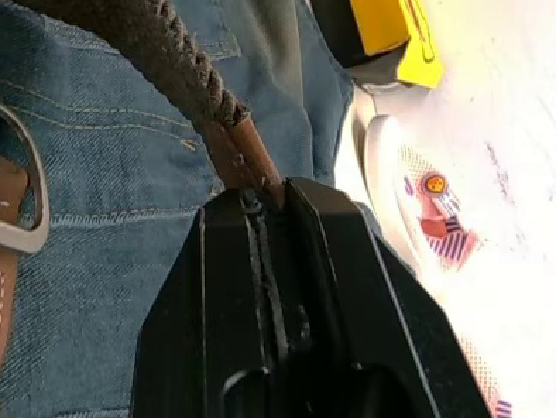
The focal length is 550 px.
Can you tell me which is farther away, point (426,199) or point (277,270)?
Point (426,199).

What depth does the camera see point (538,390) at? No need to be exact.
59 centimetres.

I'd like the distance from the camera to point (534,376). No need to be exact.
59 centimetres.

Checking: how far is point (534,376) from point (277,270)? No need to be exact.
60 centimetres.

